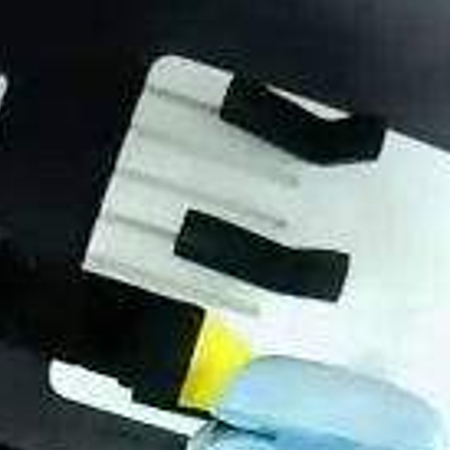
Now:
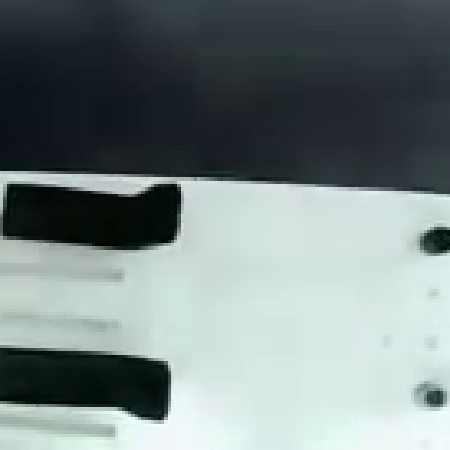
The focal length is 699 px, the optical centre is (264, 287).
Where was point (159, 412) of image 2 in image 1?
[331, 295]
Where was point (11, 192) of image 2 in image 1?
[233, 85]
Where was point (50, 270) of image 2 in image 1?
[235, 162]
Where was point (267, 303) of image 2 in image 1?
[408, 238]
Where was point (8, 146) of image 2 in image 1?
[215, 48]
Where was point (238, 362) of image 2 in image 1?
[375, 279]
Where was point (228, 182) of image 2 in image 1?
[397, 134]
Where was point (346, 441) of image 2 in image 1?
[442, 366]
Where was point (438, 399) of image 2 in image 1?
out of view
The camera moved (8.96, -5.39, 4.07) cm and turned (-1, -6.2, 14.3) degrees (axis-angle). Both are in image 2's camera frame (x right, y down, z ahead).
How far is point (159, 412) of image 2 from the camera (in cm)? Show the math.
Match in image 1: (331, 295)
Lens distortion: small
Corrected for the turn = (331, 295) rotated by (1, 6.2, -14.3) degrees = (406, 256)
Shift in x = 406 - 159 = 247 px
Pixels from centre = 406 - 264 = 142 px
Depth = (focal length * move right - pixels from centre * move ahead) / shift = (699 * 8.96 - 142 * 4.07) / 247 = (6263.04 - 577.94) / 247 = 5685.1 / 247 = 23.0 cm
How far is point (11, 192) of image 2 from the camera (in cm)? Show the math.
Match in image 1: (233, 85)
Lens distortion: too large to triangulate
Depth ~ 24.1 cm
